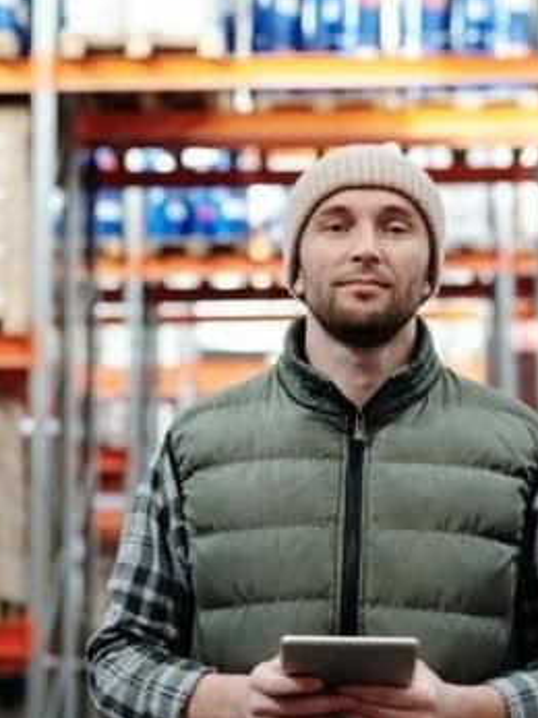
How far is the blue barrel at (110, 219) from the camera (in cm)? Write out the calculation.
Opposite edges: (108, 188), (107, 243)
Physical size ≈ 34.7 cm
Size in pixels = √((108 - 107)² + (243 - 188)²) = 55 px
Focal length ≈ 1840 px
Depth = focal length · physical size / size in pixels = 1840 · 34.7 / 55 = 1160.9 cm
